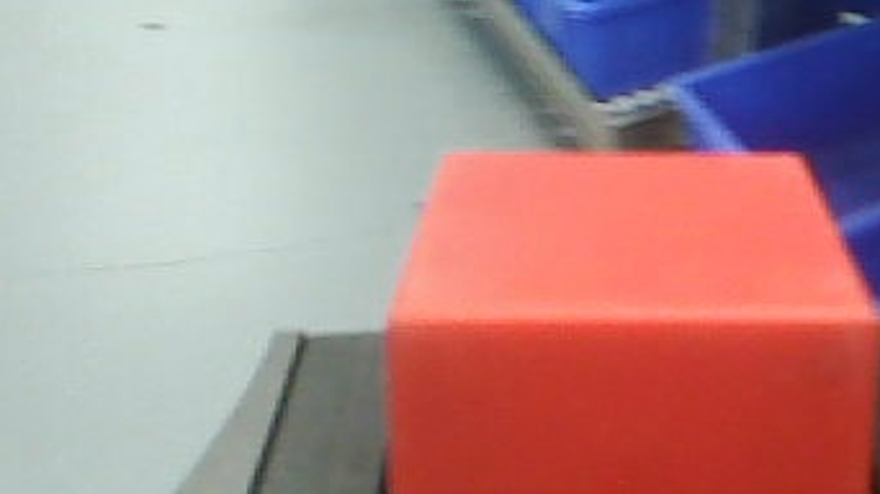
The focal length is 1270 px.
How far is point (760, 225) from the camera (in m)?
0.096
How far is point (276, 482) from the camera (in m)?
0.091
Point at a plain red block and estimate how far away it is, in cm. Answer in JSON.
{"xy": [636, 338], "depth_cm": 8.0}
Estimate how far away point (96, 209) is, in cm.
214.2
